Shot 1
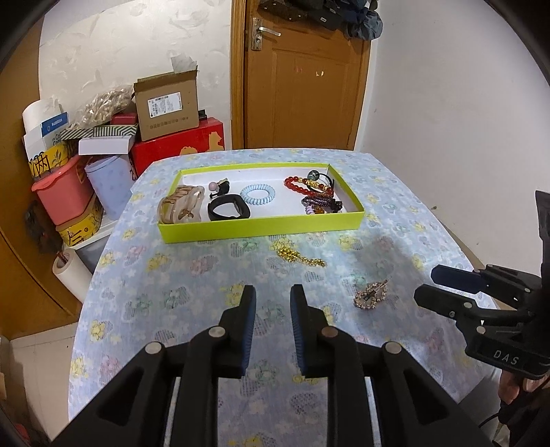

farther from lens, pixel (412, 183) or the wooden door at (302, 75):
Pixel (412, 183).
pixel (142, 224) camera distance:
0.283 metres.
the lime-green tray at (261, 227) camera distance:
0.263 metres.
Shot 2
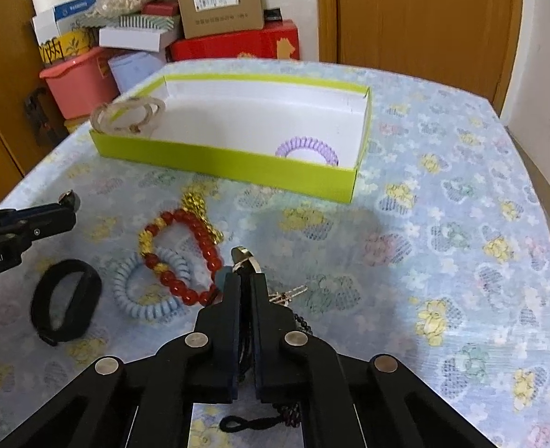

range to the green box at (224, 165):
0.224 metres.
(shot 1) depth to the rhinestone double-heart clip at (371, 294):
0.207 metres.
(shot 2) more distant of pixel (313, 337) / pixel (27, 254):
Pixel (27, 254).
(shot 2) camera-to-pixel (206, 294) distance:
0.158 metres.
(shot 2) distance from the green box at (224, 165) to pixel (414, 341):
0.186 metres.
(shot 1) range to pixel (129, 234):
0.266 metres.
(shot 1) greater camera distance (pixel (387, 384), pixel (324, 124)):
Pixel (324, 124).
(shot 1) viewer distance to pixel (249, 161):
0.439 metres.
